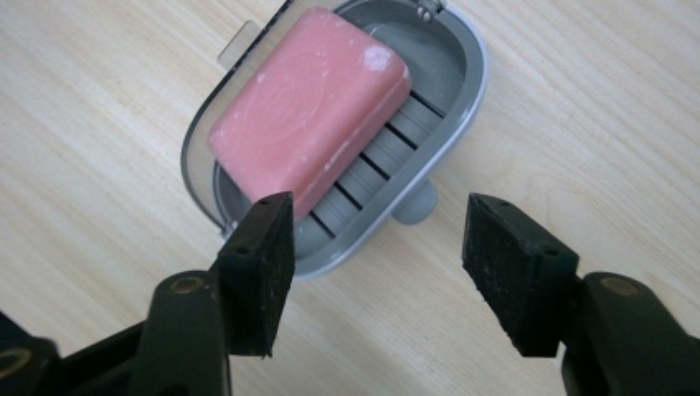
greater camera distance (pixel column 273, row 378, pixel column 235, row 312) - Pixel column 273, row 378.
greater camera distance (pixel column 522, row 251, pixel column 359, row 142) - Pixel column 359, row 142.
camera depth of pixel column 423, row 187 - 191 mm.
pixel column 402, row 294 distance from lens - 197 mm.
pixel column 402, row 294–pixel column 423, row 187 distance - 60 mm.
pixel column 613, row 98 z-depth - 182 mm.
